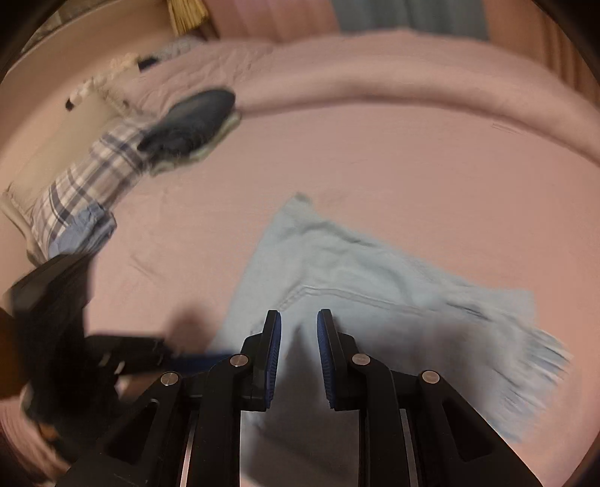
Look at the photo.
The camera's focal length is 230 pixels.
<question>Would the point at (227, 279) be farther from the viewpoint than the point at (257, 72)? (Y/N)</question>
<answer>N</answer>
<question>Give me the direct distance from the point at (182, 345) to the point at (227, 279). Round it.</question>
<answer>roughly 0.08 m</answer>
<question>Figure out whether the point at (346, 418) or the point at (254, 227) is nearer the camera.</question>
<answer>the point at (346, 418)</answer>
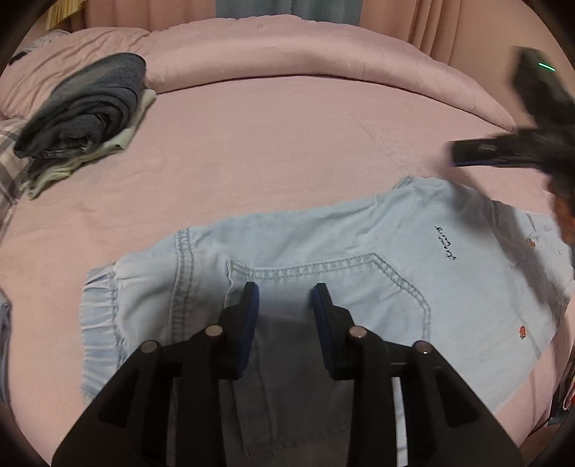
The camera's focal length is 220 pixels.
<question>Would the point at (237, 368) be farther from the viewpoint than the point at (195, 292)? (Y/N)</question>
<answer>N</answer>
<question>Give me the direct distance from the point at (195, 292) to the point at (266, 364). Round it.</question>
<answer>roughly 0.05 m</answer>
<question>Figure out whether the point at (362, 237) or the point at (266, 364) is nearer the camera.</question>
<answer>the point at (266, 364)</answer>
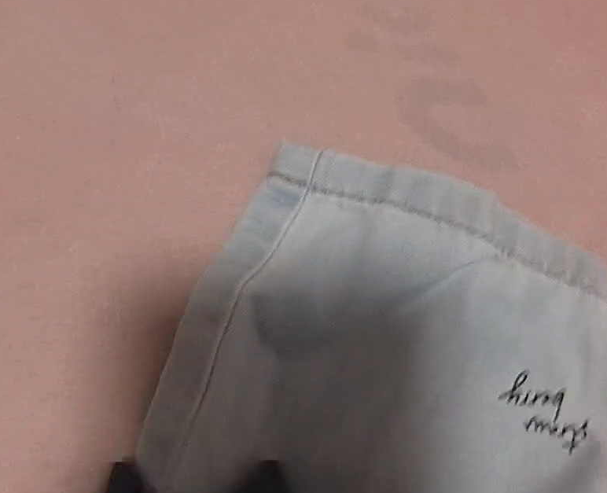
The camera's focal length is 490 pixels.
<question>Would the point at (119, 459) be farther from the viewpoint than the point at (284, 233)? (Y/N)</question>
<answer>N</answer>
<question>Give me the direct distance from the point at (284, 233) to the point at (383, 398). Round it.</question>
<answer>roughly 0.05 m</answer>
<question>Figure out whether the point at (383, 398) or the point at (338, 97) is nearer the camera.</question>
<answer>the point at (383, 398)</answer>
